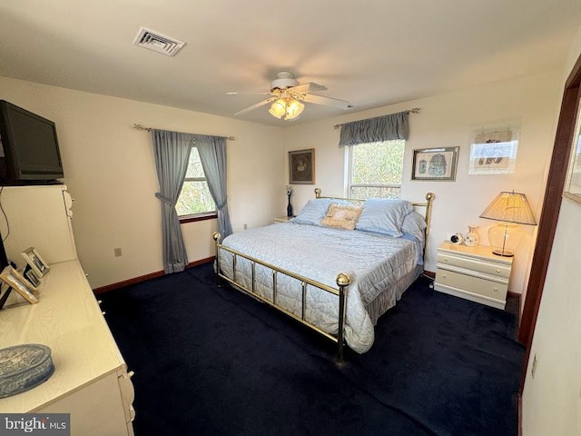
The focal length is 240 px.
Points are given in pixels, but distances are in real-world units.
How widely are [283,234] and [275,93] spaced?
1564mm

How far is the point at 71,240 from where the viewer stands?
1.88 meters

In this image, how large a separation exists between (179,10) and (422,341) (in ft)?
9.42

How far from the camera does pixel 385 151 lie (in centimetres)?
339

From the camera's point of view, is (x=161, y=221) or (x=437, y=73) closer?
(x=437, y=73)

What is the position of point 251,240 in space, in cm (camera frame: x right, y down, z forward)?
(-45, 25, 269)

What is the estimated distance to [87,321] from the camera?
1.09m

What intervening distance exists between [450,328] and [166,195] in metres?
3.57

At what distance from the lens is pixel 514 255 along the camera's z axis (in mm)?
2486

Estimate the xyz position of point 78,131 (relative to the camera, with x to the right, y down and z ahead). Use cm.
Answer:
(-230, -94, 257)

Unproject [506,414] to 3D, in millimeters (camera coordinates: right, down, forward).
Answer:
(1261, 1150, 1385)

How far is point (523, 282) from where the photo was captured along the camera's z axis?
251 centimetres

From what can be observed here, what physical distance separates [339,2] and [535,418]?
2201 millimetres

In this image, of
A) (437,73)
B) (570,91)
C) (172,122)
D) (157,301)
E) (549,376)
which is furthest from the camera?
(172,122)

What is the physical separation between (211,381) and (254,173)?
326 cm

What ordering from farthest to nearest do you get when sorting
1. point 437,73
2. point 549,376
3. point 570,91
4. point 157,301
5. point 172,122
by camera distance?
point 172,122
point 157,301
point 437,73
point 570,91
point 549,376

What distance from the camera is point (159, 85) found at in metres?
2.42

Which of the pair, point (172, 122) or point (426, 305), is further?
point (172, 122)

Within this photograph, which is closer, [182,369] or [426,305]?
[182,369]

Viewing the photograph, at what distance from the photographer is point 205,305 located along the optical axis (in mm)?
2582

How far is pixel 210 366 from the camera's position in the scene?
5.87ft

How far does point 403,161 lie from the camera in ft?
10.5

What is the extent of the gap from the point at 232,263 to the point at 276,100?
179 centimetres
